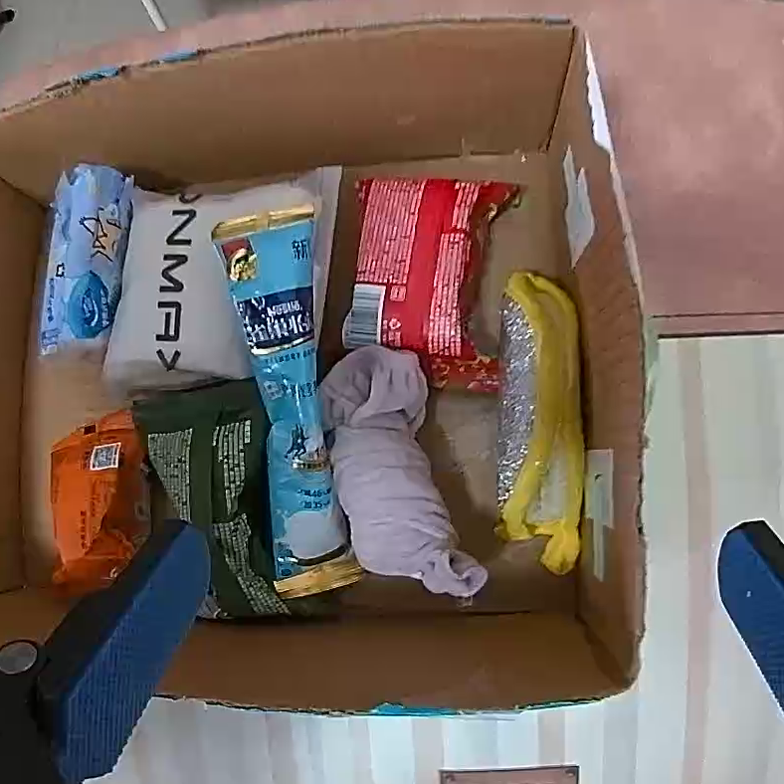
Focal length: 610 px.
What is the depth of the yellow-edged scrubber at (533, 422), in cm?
26.0
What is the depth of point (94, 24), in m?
1.24
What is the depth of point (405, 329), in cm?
27.0
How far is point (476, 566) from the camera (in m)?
0.24
